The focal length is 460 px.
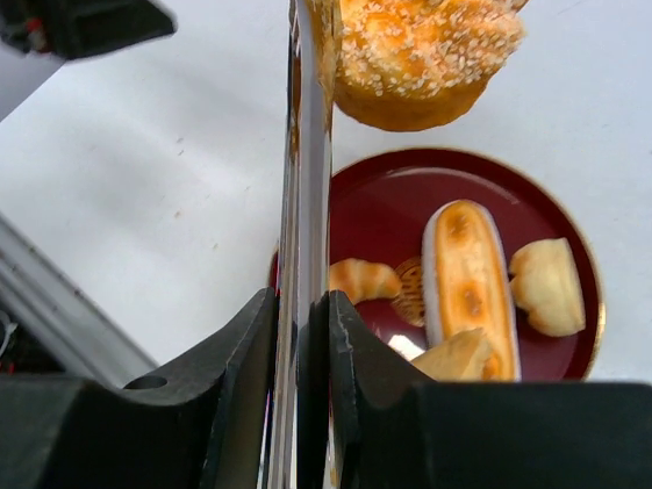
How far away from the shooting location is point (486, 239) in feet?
1.342

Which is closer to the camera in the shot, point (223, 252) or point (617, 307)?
point (617, 307)

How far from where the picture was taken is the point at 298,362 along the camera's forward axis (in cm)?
11.8

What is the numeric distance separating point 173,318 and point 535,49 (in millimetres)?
519

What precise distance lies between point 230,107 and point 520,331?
42.1 centimetres

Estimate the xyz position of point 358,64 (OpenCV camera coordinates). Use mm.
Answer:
(13, -73, 186)

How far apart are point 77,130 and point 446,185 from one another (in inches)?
18.87

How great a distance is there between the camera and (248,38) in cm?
61.8

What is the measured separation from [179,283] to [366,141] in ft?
0.863

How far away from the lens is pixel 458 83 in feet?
0.634

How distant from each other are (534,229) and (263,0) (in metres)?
0.483

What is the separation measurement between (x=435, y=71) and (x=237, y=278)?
339mm

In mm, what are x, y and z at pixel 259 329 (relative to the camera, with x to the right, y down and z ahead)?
(-16, 20, 108)

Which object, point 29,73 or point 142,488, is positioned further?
point 29,73

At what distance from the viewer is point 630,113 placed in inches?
19.43

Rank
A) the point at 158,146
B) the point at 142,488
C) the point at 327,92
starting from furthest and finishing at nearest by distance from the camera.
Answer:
the point at 158,146, the point at 327,92, the point at 142,488

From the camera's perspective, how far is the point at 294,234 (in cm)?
13.1

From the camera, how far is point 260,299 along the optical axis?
132 mm

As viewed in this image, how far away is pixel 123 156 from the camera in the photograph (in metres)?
0.568

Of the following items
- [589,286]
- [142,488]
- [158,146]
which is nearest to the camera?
[142,488]

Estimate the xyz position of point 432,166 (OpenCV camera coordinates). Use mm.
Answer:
(115, -84, 492)

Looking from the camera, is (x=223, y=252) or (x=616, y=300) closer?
(x=616, y=300)

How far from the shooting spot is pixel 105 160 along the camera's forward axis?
0.570 meters
